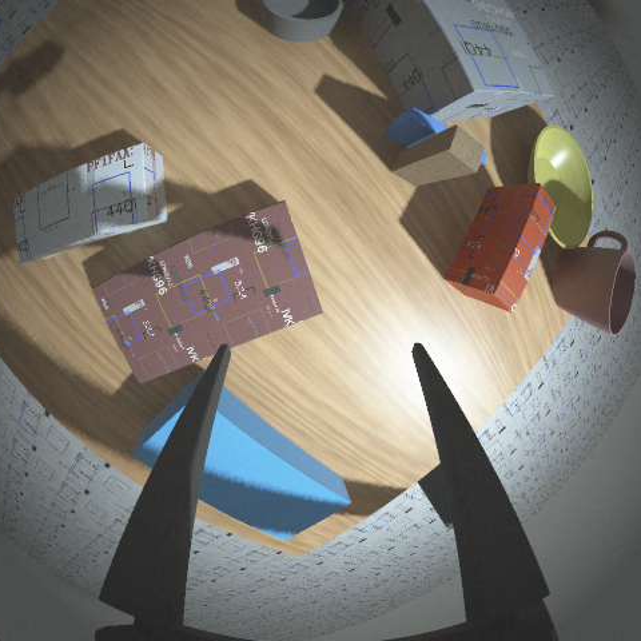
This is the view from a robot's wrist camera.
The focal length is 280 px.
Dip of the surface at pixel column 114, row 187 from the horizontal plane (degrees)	0
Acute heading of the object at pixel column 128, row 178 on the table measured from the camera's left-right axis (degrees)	6
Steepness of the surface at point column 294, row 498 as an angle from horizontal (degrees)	0
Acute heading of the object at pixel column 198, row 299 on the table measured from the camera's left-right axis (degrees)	18
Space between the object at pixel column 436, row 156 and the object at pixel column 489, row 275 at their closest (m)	0.06
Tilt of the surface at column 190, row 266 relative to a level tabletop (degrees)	0
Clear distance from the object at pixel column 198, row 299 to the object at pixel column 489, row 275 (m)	0.11
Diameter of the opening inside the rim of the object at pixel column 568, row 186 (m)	0.12
